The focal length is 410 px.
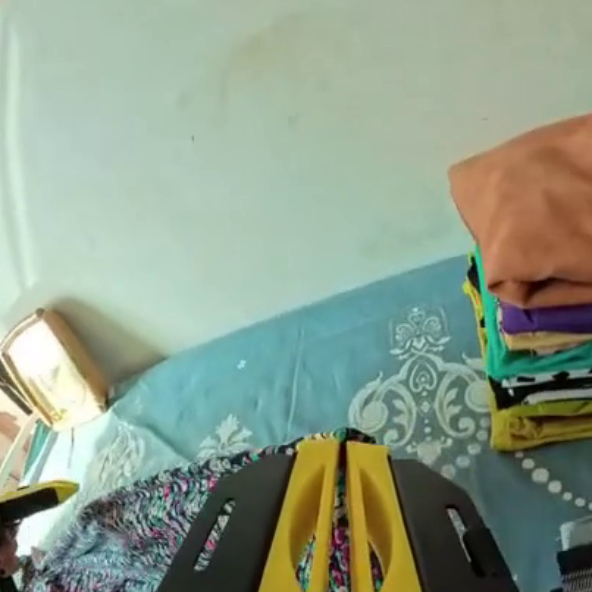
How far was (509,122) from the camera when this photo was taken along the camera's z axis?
0.62 meters

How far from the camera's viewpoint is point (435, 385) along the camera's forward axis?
544mm

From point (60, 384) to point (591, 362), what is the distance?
1.29 meters

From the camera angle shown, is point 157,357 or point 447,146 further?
point 157,357

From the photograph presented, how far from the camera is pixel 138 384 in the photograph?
3.553 feet

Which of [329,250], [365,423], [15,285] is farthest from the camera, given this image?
[15,285]

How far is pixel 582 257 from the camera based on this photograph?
1.034 feet

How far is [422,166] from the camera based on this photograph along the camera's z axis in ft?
2.30

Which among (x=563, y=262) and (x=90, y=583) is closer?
(x=563, y=262)

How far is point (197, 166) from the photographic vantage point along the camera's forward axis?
0.79 m

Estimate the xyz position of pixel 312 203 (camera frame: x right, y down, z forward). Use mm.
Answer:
(27, -172, 785)

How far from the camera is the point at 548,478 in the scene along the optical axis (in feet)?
1.16

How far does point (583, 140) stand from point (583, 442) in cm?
39.5

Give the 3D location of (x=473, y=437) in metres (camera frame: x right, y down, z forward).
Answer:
(0.215, 0.159, 0.447)

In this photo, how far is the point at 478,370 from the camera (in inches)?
20.66

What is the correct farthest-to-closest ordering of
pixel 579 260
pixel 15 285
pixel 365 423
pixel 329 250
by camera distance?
pixel 15 285, pixel 329 250, pixel 365 423, pixel 579 260

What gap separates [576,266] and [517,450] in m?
0.22

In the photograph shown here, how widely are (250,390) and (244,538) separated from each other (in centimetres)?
70.9

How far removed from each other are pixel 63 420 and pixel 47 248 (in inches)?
22.57

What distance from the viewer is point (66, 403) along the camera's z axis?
3.838 ft

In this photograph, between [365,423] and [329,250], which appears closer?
[365,423]

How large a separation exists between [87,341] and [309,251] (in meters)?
0.72

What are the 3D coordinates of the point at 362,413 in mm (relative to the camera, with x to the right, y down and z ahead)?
(95, 165, 572)
